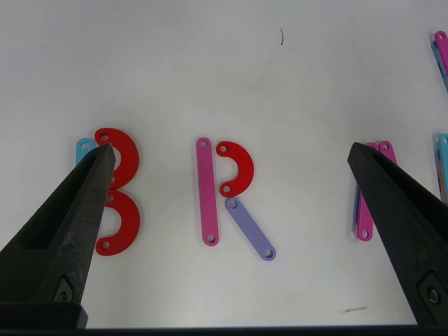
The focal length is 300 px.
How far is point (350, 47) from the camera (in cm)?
44.5
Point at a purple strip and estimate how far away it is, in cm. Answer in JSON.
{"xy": [249, 228], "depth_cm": 35.8}
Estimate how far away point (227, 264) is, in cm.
34.8
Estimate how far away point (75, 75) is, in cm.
36.5
